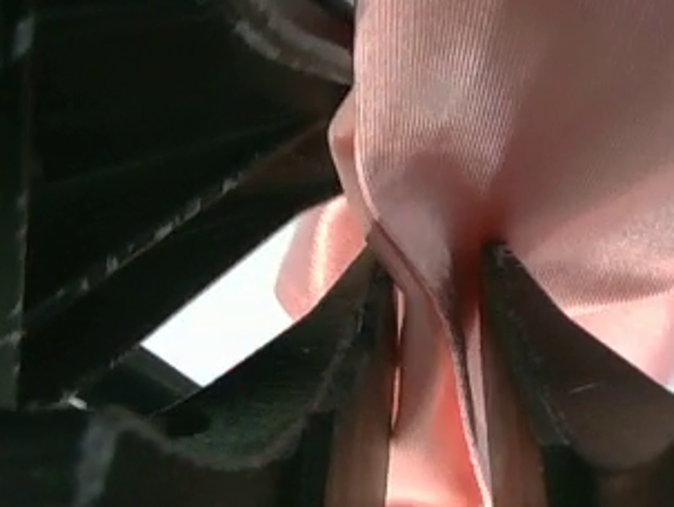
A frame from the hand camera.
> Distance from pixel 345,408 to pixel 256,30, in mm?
39
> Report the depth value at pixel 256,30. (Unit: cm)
9.0
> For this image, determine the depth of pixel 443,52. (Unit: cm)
11.8
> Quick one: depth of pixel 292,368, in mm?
94
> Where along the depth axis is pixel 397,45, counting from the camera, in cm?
12.0
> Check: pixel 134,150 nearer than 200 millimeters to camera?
Yes
